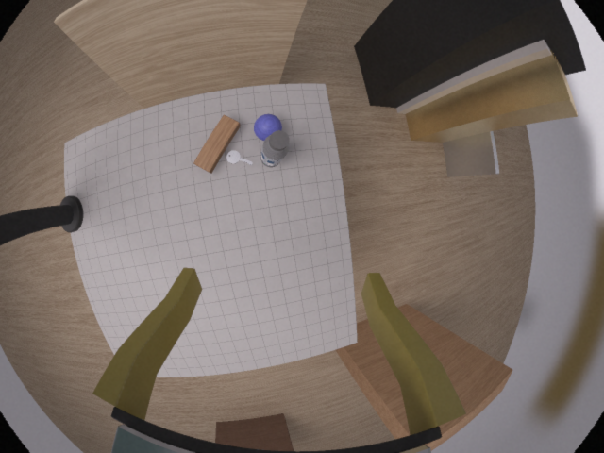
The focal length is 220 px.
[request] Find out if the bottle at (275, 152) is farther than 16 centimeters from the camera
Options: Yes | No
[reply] Yes
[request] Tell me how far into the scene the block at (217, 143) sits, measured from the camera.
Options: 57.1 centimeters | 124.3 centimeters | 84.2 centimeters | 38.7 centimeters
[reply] 38.7 centimeters
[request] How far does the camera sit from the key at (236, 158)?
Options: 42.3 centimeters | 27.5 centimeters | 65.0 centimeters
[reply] 42.3 centimeters
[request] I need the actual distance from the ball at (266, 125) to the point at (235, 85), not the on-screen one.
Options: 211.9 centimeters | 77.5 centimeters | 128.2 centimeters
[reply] 77.5 centimeters
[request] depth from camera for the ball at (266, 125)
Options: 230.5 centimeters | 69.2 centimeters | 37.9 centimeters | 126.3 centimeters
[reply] 37.9 centimeters
